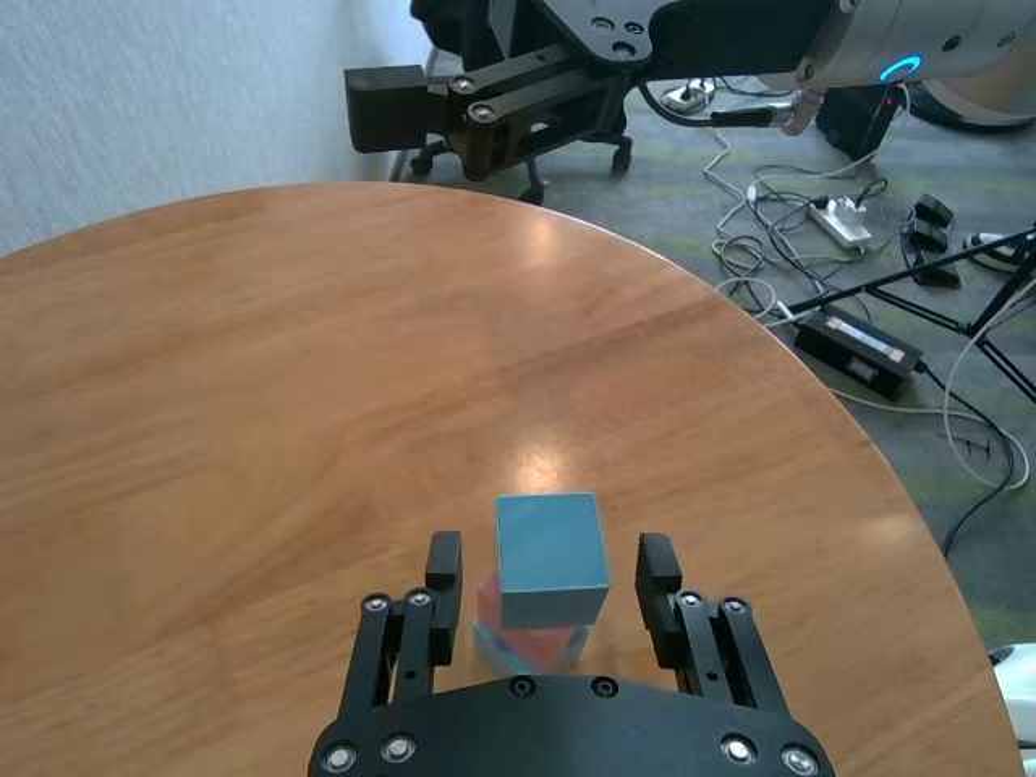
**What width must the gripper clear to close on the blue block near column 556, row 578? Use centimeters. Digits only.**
2.9

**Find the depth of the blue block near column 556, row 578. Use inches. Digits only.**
6.7

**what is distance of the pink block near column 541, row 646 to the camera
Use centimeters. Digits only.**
20.8

